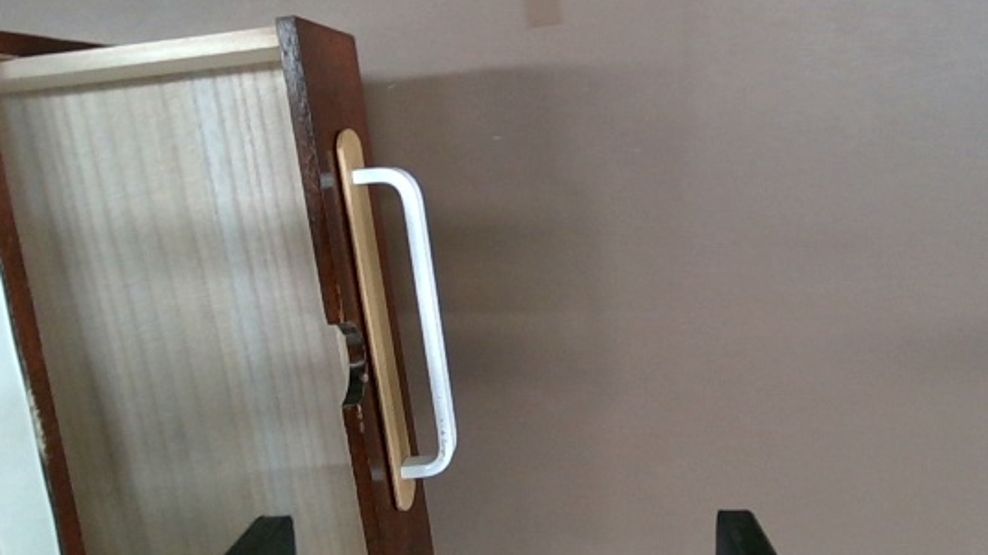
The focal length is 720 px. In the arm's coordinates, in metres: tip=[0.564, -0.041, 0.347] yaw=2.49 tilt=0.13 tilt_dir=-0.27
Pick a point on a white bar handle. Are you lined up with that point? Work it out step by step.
White bar handle: at (435, 344)
Spot straight below the gripper: (595, 230)
Gap right in the picture ≈ -0.071 m
Gap up in the picture ≈ -0.033 m
Picture right, in the arm's axes = (cos(yaw), sin(yaw)) = (cos(2.49), sin(2.49)) = (-0.795, 0.606)
Picture up, in the arm's axes = (-sin(yaw), cos(yaw)) = (-0.606, -0.795)
Move = gap right · picture right + gap up · picture up = -0.071 · (-0.795, 0.606) + (-0.033) · (-0.606, -0.795) = (0.076, -0.017) m
Goal = tip + move = (0.564, -0.041) + (0.076, -0.017) = (0.640, -0.058) m
Distance to move = √(0.076² + (-0.017)²) = 0.078 m
Lined up (within 0.02 m)? 0.078 ≥ 0.02, so no
